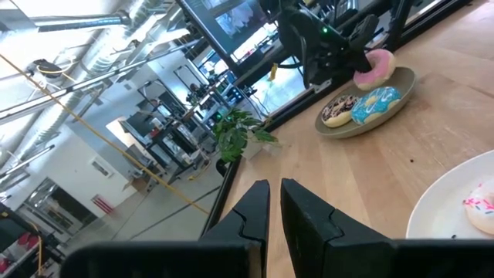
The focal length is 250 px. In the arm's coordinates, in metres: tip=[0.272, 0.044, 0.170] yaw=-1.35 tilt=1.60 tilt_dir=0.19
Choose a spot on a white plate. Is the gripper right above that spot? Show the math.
White plate: pixel (438, 221)
Spot straight below the gripper: below the picture
Offset right in the picture ≈ 0.072 m
Offset up in the picture ≈ 0.093 m
Picture right, in the arm's axes = (cos(yaw), sin(yaw)) = (cos(-1.35), sin(-1.35)) = (0.219, -0.976)
Picture up, in the arm's axes = (-sin(yaw), cos(yaw)) = (0.976, 0.219)
Move = offset right × picture right + offset up × picture up = 0.072 × (0.219, -0.976) + 0.093 × (0.976, 0.219) = (0.107, -0.050) m
Goal = tip + move = (0.272, 0.044) + (0.107, -0.050) = (0.379, -0.006) m
Distance to move = √(0.107² + (-0.050)²) = 0.118 m
Lined up (within 0.02 m)? 0.118 ≥ 0.02, so no
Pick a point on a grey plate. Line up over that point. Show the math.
Grey plate: pixel (402, 80)
Spot straight below the gripper: below the picture
Offset right in the picture ≈ 0.215 m
Offset up in the picture ≈ 0.347 m
Picture right, in the arm's axes = (cos(yaw), sin(yaw)) = (cos(-1.35), sin(-1.35)) = (0.219, -0.976)
Picture up, in the arm's axes = (-sin(yaw), cos(yaw)) = (0.976, 0.219)
Move = offset right × picture right + offset up × picture up = 0.215 × (0.219, -0.976) + 0.347 × (0.976, 0.219) = (0.386, -0.134) m
Goal = tip + move = (0.272, 0.044) + (0.386, -0.134) = (0.658, -0.090) m
Distance to move = √(0.386² + (-0.134)²) = 0.409 m
Lined up to begin with (within 0.02 m)? 0.409 ≥ 0.02, so no
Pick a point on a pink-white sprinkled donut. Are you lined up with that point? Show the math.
Pink-white sprinkled donut: pixel (367, 80)
Spot straight below the gripper: below the picture
Offset right in the picture ≈ 0.174 m
Offset up in the picture ≈ 0.367 m
Picture right, in the arm's axes = (cos(yaw), sin(yaw)) = (cos(-1.35), sin(-1.35)) = (0.219, -0.976)
Picture up, in the arm's axes = (-sin(yaw), cos(yaw)) = (0.976, 0.219)
Move = offset right × picture right + offset up × picture up = 0.174 × (0.219, -0.976) + 0.367 × (0.976, 0.219) = (0.396, -0.089) m
Goal = tip + move = (0.272, 0.044) + (0.396, -0.089) = (0.668, -0.045) m
Distance to move = √(0.396² + (-0.089)²) = 0.406 m
Lined up (within 0.02 m)? 0.406 ≥ 0.02, so no
